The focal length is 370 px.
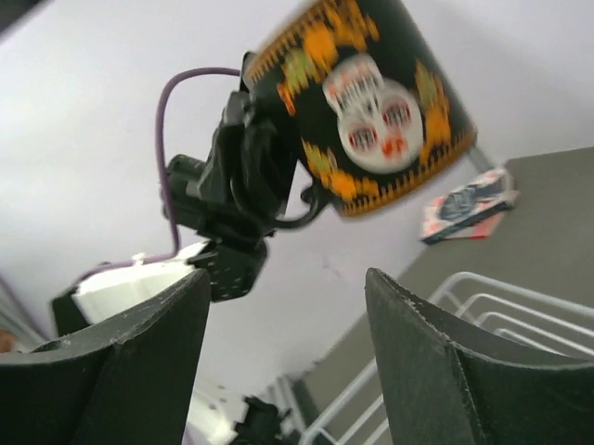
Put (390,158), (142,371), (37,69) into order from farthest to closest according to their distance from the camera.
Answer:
(37,69)
(390,158)
(142,371)

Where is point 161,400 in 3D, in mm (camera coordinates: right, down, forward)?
(-35, 45, 92)

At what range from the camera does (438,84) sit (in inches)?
7.64

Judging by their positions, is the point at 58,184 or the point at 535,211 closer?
the point at 535,211

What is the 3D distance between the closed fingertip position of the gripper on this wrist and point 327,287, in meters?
0.753

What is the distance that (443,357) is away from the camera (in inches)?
2.84

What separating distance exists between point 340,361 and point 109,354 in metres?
0.726

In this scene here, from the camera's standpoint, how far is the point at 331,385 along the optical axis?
0.694 metres

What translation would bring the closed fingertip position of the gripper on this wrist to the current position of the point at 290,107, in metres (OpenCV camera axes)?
(0.000, -0.087, 0.055)

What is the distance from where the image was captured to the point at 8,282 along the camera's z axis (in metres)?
0.754

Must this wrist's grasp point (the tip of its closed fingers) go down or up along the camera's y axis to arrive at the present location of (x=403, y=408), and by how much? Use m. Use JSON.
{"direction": "down", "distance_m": 0.029}

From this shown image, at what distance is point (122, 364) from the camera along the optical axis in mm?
71

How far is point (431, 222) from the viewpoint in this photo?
0.840 metres

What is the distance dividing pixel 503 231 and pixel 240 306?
573 mm

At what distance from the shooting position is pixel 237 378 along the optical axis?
86.0cm

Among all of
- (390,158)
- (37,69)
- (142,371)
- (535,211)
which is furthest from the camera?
(37,69)

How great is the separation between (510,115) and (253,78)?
74.8 cm

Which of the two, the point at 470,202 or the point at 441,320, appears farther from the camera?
the point at 470,202

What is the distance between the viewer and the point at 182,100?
79.1 cm

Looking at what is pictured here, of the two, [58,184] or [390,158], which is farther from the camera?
[58,184]

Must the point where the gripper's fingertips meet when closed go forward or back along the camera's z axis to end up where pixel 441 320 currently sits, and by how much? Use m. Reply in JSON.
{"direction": "back", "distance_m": 0.058}

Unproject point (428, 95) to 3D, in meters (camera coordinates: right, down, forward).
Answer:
(0.070, -0.069, 0.191)

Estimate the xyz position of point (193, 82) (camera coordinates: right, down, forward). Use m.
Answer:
(-0.226, -0.315, 0.793)

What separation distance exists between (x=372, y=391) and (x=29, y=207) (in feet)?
2.517

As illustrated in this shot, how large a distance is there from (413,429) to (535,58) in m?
0.749

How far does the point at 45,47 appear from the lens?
2.412 feet

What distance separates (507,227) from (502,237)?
1.15 inches
